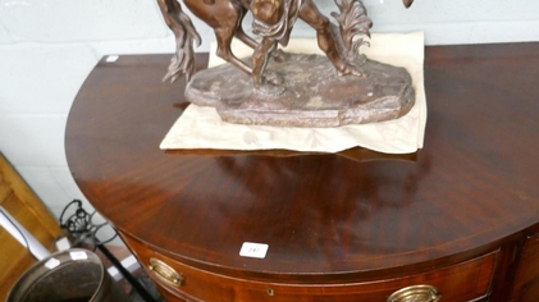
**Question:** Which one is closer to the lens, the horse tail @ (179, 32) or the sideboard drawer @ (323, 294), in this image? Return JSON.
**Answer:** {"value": "sideboard drawer"}

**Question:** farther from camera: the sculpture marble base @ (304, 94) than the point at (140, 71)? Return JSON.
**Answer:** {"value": false}

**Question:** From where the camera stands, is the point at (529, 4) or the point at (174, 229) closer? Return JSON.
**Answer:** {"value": "point at (174, 229)"}

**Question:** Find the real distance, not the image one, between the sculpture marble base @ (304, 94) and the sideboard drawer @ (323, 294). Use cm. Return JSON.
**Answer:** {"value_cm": 37.0}

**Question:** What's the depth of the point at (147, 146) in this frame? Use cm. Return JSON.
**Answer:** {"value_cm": 105.7}

